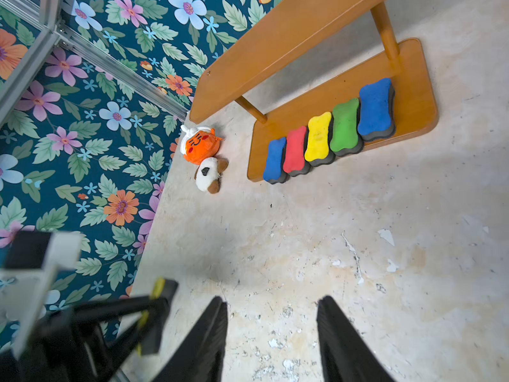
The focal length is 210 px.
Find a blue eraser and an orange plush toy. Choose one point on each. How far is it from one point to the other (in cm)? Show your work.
Blue eraser: at (376, 126), depth ≈ 24.7 cm
Orange plush toy: at (199, 142), depth ≈ 50.6 cm
Offset in the image plane ≈ 28.4 cm
Depth offset = 50.6 − 24.7 = 25.9 cm
Straight-line distance = √(offset in the image plane² + depth offset²) = √(28.4² + 25.9²) = 38.4 cm
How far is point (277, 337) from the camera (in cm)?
27.3
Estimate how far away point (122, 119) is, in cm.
72.3
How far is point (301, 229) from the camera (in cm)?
30.2
